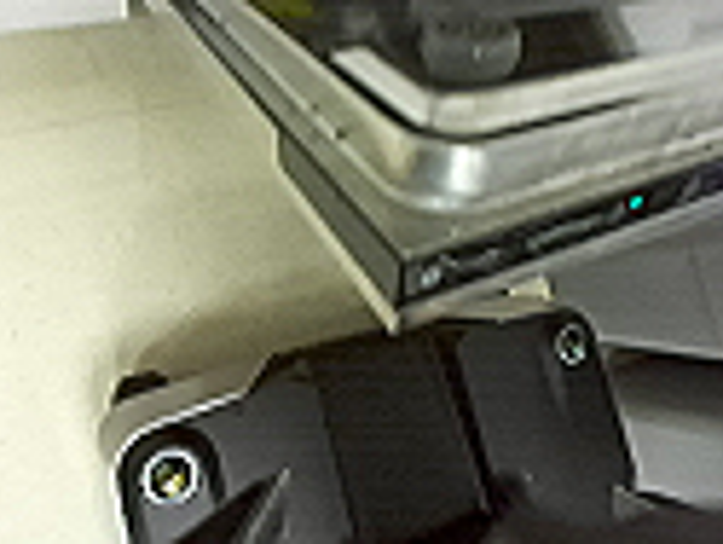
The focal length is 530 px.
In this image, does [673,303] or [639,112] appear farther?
[673,303]

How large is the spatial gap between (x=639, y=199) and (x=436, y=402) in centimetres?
43.2

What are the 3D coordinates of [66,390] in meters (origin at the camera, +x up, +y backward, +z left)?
(-0.176, -0.775, 0.437)

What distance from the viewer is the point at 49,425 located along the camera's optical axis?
2.508ft

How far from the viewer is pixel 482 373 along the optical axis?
68.7cm

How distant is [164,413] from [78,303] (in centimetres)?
33.6

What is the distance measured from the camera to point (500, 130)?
250 millimetres

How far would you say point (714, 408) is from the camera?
0.830 m

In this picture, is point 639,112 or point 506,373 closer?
point 639,112

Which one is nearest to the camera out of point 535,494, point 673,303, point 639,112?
point 639,112

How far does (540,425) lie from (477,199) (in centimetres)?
52.7

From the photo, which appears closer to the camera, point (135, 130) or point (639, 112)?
point (639, 112)

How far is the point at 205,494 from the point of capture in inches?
21.40

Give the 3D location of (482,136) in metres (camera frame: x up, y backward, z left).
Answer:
(0.064, -0.247, -0.057)

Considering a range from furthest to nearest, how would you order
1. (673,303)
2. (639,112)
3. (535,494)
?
(673,303) > (535,494) > (639,112)

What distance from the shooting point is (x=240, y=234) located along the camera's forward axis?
876mm

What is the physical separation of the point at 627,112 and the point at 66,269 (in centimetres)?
77.9

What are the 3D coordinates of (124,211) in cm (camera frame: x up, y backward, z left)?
(9.5, -82.0, 37.2)

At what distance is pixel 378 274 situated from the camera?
0.306 meters

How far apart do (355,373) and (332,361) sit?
34 mm

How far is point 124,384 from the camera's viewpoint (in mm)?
735

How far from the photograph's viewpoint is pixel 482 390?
682 millimetres

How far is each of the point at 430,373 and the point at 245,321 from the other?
334mm
